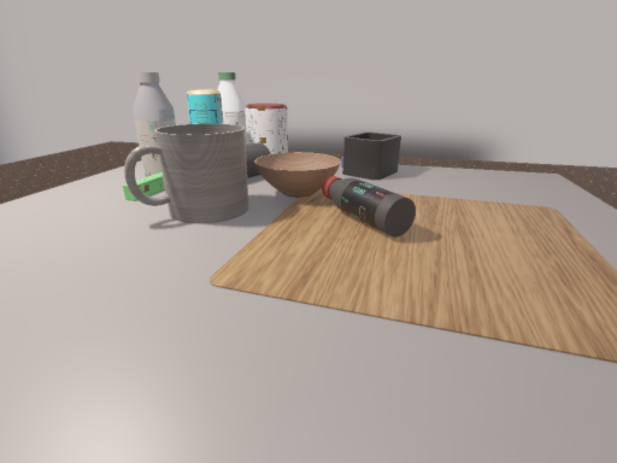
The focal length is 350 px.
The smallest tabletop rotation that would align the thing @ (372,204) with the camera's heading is 30°.
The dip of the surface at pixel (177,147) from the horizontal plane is 90°.
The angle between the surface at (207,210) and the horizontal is 89°.
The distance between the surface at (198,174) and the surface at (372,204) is 18.8 centimeters.
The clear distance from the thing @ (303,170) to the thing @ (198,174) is 2.0 centimeters.
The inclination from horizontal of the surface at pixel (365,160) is 90°.
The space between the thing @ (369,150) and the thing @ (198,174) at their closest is 20.7 centimeters.
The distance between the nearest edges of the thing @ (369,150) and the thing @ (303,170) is 7.5 centimeters.
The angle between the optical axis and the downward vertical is 66°.
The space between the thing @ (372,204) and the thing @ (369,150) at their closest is 12.8 centimeters.
